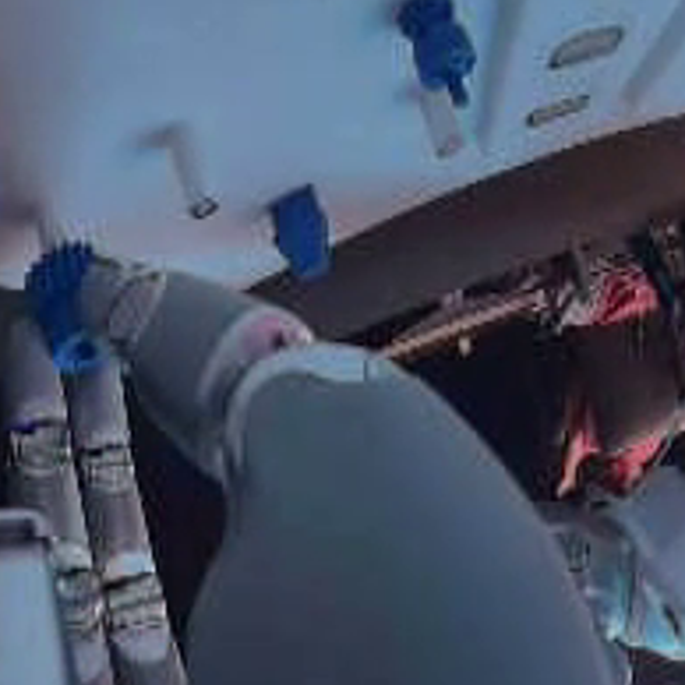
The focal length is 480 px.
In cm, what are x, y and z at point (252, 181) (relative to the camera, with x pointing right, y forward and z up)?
(-2.9, 16.3, 4.5)

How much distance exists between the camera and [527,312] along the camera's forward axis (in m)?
1.514

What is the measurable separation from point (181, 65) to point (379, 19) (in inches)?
1.84

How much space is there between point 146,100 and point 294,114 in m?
0.046

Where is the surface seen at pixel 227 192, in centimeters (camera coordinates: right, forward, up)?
(-3.7, 16.1, 4.2)

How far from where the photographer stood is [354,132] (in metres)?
0.159

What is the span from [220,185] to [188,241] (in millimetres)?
36

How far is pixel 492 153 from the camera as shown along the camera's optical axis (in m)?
0.214

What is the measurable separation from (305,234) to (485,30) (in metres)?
0.087

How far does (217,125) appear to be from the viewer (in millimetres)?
124

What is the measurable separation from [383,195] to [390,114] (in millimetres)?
68

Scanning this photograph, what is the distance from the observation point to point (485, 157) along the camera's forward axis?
21.7 cm

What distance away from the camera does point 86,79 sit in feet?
0.280

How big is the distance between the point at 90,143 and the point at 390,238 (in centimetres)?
21.3

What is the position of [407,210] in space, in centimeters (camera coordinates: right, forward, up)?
(3.5, 25.9, 5.6)

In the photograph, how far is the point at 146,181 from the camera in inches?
5.16

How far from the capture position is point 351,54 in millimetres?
120

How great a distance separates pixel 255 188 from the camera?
0.169 m
